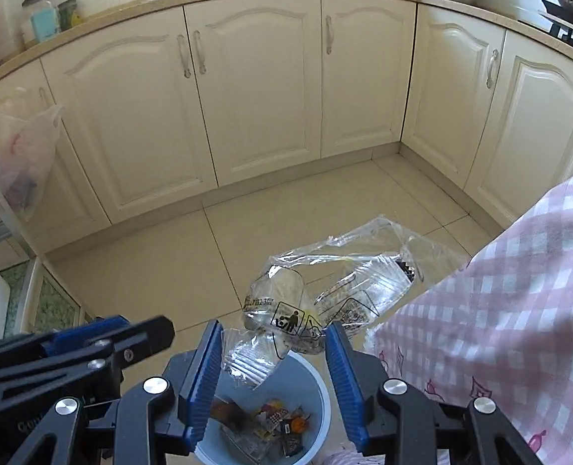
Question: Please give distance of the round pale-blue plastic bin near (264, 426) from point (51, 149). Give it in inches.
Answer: Best guess: 36.2 inches.

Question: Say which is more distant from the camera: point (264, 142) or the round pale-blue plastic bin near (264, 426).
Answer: Point (264, 142) is more distant.

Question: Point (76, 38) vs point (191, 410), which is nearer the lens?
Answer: Point (191, 410) is closer.

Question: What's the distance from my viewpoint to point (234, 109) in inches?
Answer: Point (234, 109) sits about 37.0 inches away.

